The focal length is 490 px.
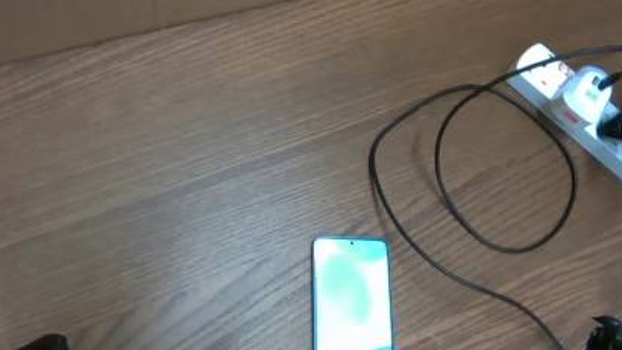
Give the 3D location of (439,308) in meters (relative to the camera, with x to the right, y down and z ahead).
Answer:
(0.127, 0.133, 0.486)

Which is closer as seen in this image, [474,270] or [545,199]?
[474,270]

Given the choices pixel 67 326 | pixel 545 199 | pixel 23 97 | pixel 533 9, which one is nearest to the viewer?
pixel 67 326

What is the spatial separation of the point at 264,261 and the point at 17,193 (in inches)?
8.81

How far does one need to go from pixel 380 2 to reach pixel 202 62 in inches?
8.88

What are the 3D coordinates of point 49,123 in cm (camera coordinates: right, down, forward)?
(-23.9, -4.7, 45.2)

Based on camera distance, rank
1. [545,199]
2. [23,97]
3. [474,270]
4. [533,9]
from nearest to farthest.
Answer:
[23,97], [474,270], [545,199], [533,9]

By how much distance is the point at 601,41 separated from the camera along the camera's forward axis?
0.65 meters

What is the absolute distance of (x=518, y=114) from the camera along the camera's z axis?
1.913ft

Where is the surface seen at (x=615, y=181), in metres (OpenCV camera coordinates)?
(0.366, 0.007, 0.588)

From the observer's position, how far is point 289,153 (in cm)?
49.8

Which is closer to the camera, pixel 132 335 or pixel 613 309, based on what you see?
pixel 132 335

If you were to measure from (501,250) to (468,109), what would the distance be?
0.16 metres

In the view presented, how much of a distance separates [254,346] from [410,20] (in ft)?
1.33

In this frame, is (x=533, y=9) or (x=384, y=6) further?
(x=533, y=9)

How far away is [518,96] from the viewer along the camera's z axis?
23.22 inches

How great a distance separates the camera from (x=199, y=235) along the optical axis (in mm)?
453

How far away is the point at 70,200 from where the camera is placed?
1.429 feet

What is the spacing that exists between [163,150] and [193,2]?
0.15 m

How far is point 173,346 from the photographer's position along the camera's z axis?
16.49 inches

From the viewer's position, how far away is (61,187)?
0.44 meters

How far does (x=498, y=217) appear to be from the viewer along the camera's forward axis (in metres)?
0.53

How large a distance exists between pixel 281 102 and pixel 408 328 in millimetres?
259
